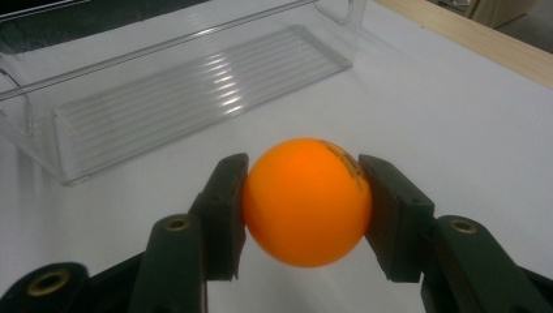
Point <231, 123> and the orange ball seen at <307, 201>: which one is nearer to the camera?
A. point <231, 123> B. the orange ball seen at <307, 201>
B.
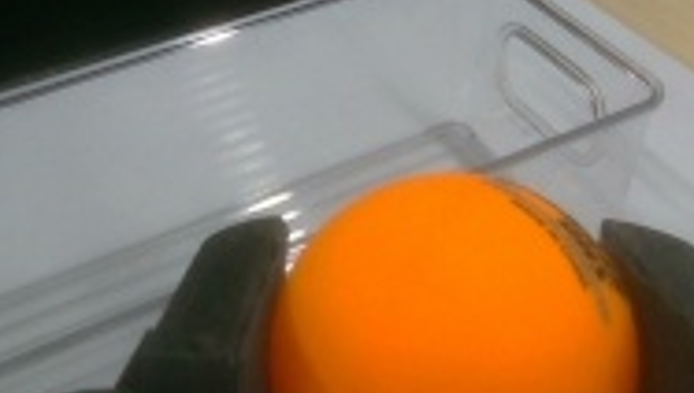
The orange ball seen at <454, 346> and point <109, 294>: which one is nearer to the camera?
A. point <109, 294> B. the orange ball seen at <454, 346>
B.
